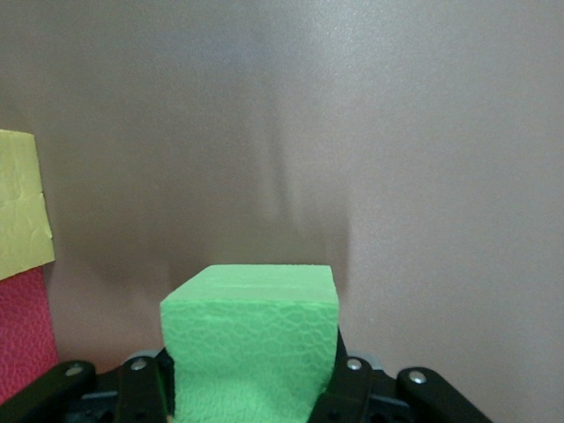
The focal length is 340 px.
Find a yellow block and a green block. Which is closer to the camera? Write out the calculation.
Yellow block: pixel (26, 244), depth ≈ 15.4 cm
Green block: pixel (249, 330), depth ≈ 10.8 cm
Compare the depths: 10.8 < 15.4
Closer to the camera: green block
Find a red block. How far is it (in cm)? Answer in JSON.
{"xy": [28, 352], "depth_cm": 16.0}
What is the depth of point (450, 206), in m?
0.17
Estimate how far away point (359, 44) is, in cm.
15.7
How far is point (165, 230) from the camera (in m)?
0.17
